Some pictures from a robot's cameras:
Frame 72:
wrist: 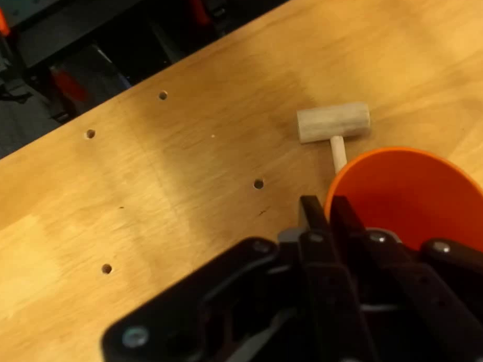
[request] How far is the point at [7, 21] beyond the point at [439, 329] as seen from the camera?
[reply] My estimate is 0.360 m.
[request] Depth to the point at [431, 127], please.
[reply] Approximately 0.345 m.
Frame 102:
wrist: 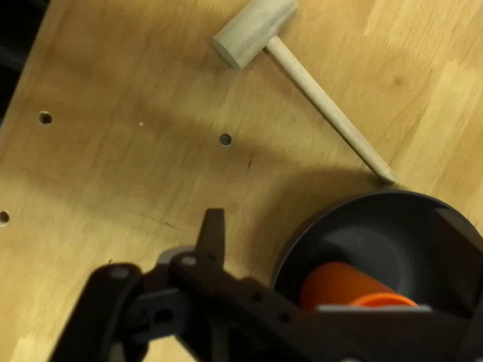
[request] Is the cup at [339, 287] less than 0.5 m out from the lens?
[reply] yep
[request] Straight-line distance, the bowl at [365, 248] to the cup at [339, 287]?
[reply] I get 0.077 m.
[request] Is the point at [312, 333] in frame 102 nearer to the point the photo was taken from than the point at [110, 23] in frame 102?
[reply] yep
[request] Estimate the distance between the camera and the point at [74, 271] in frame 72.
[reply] Close to 0.358 m.
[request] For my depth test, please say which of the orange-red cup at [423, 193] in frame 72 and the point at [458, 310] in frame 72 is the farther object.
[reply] It's the orange-red cup at [423, 193] in frame 72.
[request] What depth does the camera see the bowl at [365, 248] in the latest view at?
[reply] Depth: 0.320 m.
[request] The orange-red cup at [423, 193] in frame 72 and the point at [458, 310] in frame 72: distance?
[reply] Best guess: 0.114 m.
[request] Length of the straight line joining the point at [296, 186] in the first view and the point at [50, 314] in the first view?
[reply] 0.251 m
